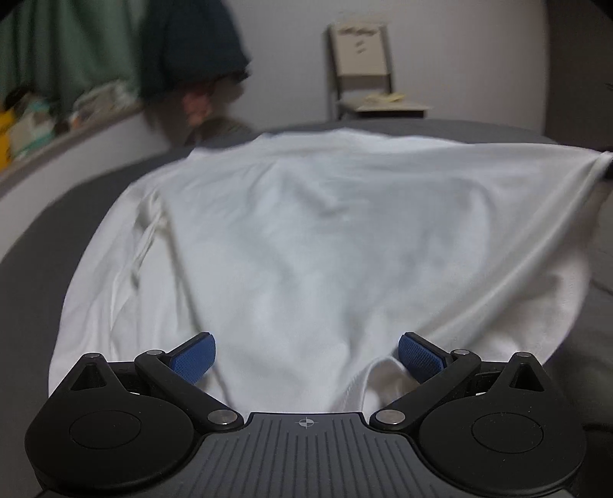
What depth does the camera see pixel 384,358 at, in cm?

14 cm.

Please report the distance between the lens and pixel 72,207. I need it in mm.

416 mm.

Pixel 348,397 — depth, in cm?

13 cm.

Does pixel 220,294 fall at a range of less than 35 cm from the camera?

Yes.

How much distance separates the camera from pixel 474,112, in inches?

62 in.

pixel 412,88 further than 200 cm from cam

No.

